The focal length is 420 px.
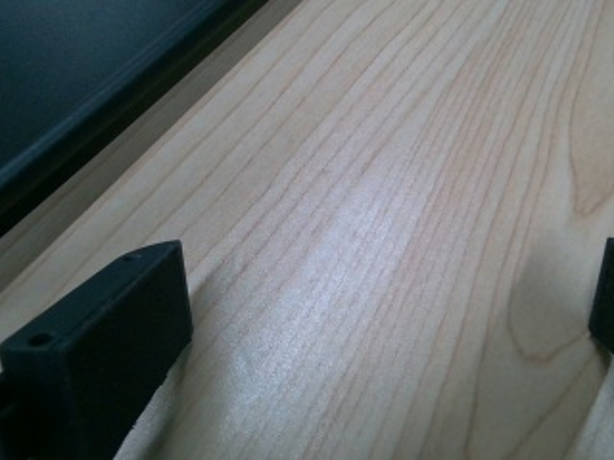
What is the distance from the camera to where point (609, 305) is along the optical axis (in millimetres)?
81

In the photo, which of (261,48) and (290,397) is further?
(261,48)

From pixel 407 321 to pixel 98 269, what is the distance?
0.08 metres

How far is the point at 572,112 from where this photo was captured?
132 millimetres

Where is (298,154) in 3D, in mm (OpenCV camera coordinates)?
(-2, -24, 133)

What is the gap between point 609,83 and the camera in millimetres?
137

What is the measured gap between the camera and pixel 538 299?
0.11 m

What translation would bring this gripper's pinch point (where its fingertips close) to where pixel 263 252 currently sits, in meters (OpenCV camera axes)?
(-0.032, -0.001, 0.007)

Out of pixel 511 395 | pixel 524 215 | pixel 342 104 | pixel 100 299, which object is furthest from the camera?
pixel 342 104

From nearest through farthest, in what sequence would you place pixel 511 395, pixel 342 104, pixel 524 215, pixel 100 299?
1. pixel 100 299
2. pixel 511 395
3. pixel 524 215
4. pixel 342 104

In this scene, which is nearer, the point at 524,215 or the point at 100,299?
the point at 100,299

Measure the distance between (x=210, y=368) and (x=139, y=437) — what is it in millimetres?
21

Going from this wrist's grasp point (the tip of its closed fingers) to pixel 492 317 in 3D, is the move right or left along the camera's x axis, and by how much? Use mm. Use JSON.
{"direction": "right", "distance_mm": 28}

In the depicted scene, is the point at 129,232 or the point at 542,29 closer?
the point at 129,232

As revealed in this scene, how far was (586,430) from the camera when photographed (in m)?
0.09

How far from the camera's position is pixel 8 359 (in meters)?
0.06

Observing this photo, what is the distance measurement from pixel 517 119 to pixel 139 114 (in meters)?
0.13

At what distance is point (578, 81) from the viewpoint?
13.8 centimetres

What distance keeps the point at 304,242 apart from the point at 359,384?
4.1 cm

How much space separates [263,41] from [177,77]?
0.04m

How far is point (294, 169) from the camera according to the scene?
0.13 m

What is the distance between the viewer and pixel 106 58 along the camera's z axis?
0.15 meters

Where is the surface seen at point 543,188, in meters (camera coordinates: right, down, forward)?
(0.072, -0.013, 0.120)

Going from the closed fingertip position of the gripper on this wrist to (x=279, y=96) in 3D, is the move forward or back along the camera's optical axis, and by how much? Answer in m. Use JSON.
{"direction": "forward", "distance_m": 0.033}

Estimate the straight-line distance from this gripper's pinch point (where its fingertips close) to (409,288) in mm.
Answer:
11

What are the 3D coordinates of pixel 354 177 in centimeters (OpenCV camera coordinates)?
(1.5, -1.6, 12.8)
